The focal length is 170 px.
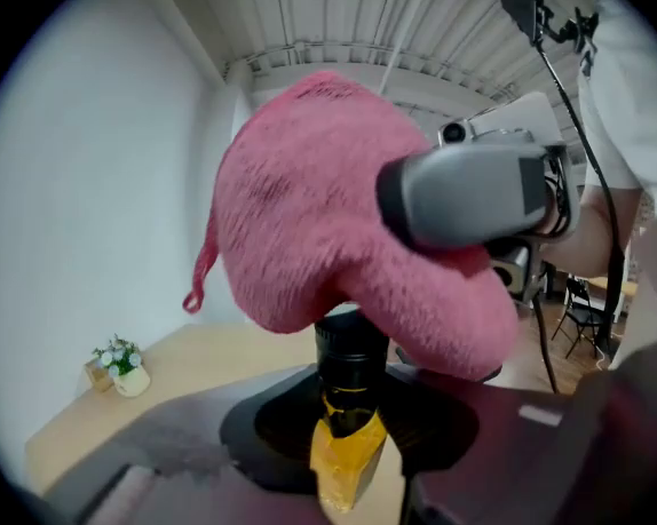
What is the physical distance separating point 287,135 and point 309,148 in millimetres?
14

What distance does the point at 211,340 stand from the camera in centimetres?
64.5

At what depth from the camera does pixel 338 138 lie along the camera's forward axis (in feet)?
0.229

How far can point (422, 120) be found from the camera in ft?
6.199

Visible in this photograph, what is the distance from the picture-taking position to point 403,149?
0.069 meters

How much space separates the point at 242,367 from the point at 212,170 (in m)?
1.247

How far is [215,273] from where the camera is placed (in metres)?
1.079

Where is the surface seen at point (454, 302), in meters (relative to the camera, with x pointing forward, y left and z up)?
(0.061, -0.053, -0.016)

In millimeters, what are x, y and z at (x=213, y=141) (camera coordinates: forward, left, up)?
(1012, 845, 891)

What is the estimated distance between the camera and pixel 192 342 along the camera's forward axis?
0.618 meters

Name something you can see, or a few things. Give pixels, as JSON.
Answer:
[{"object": "cloth", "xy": [326, 230]}, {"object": "small dark bottle", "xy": [348, 356]}]

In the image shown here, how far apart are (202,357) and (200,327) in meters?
0.344

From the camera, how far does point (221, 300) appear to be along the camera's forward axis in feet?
3.586

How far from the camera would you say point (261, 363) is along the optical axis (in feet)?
1.626
